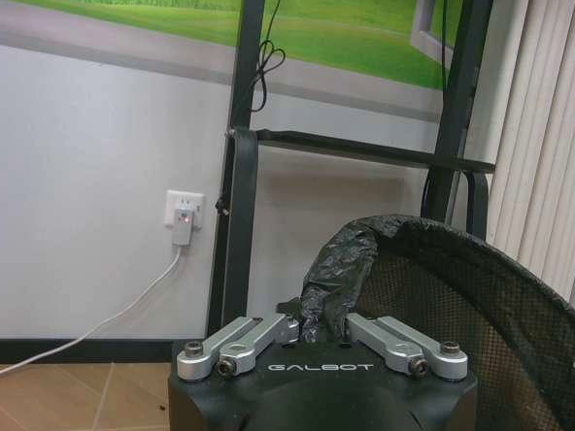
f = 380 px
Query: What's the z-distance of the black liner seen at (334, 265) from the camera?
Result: Approximately 21 centimetres
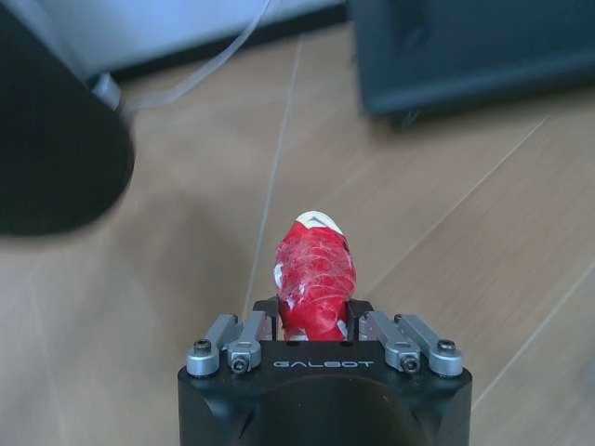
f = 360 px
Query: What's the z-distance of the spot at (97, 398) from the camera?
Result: Approximately 46 centimetres
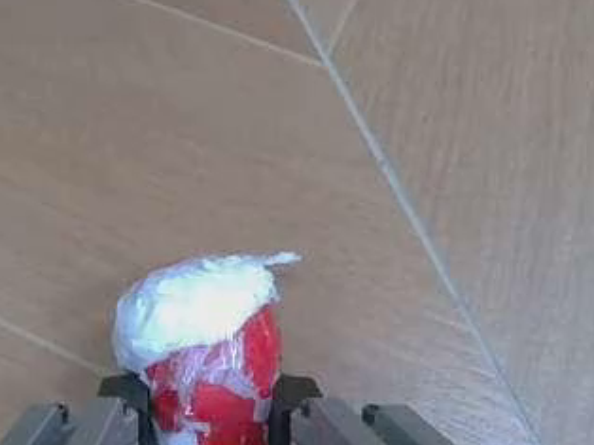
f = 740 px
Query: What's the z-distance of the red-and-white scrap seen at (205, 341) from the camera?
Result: Approximately 19 centimetres
